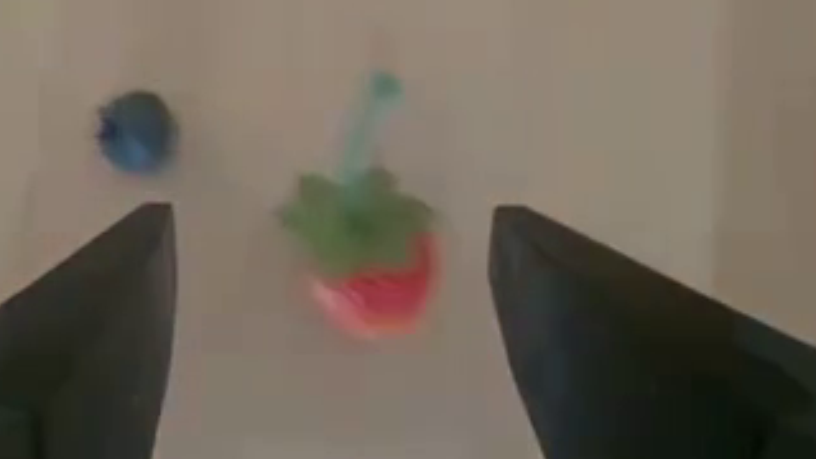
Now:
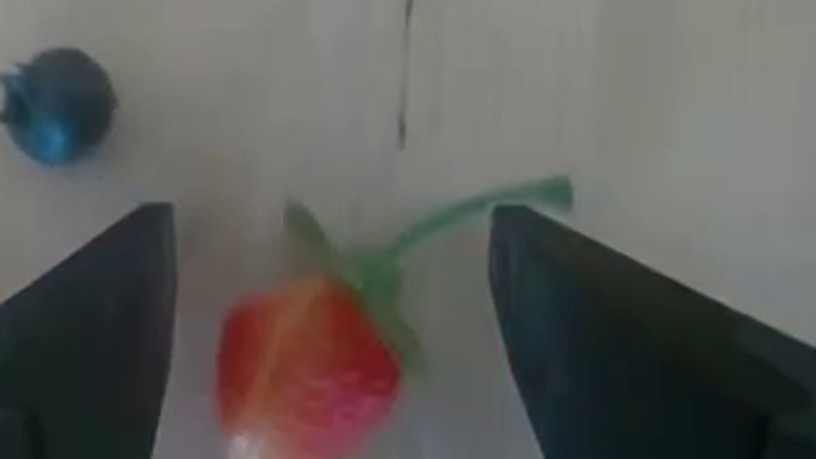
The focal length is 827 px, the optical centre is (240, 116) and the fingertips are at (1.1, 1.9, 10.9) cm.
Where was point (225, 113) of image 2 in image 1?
[254, 134]
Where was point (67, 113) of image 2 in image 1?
[144, 136]
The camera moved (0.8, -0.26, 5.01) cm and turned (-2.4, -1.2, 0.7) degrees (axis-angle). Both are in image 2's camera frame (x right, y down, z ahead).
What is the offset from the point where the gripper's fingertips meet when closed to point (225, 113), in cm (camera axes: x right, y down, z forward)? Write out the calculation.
Same point in image 1: (254, 134)
Lens distortion: small
With the camera's turn undone = (254, 134) rotated by (2.4, 1.2, -0.7) degrees = (271, 99)
Parallax in x = 271 − 225 = 46 px
Pixels from centre = 271 − 240 = 31 px
Depth = (focal length × move right − pixels from centre × move ahead) / parallax = (827 × 0.8 − 31 × 5.01) / 46 = (661.6 − 155.31) / 46 = 506.29 / 46 = 11.0 cm
Right of the camera = (x − centre x) × depth / focal length = (225 − 240) × 11.0 / 827 = -0.2 cm
Down from the camera = (y − centre y) × depth / focal length = (113 − 116) × 11.0 / 827 = 0.0 cm
From the fingertips = (right, down, depth) − fingertips = (-0.2, 0.0, 11.0) − (1.1, 1.9, 10.9) = (-1.3, -1.9, 0.1) cm
Between the fingers? maybe
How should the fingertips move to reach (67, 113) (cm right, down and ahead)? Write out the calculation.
Same point in image 1: (144, 136)
Lens distortion: small
With the camera's turn undone = (144, 136) rotated by (2.4, 1.2, -0.7) degrees = (162, 102)
Parallax in x = 162 − 67 = 95 px
Pixels from centre = 162 − 240 = -78 px
Depth = (focal length × move right − pixels from centre × move ahead) / parallax = (827 × 0.8 − (-78) × 5.01) / 95 = (661.6 − (-390.78)) / 95 = 1052.38 / 95 = 11.1 cm
Right of the camera = (x − centre x) × depth / focal length = (67 − 240) × 11.1 / 827 = -2.3 cm
Down from the camera = (y − centre y) × depth / focal length = (113 − 116) × 11.1 / 827 = 0.0 cm
From the fingertips = (right, down, depth) − fingertips = (-2.3, 0.0, 11.1) − (1.1, 1.9, 10.9) = (-3.4, -1.9, 0.2) cm
Between the fingers? maybe
